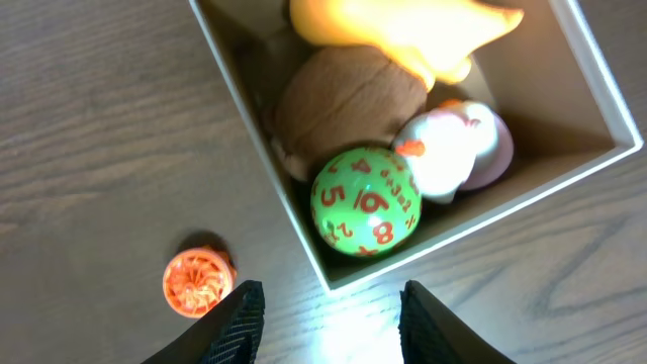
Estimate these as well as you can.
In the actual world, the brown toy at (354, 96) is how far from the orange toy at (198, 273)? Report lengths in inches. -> 6.7in
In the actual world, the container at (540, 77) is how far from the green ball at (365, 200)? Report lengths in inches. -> 5.9in
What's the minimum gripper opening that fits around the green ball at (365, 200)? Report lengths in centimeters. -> 6.0cm
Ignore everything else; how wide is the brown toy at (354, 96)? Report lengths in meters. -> 0.093m
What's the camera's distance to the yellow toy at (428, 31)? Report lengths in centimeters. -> 20.8cm
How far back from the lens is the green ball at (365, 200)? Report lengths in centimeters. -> 17.3cm
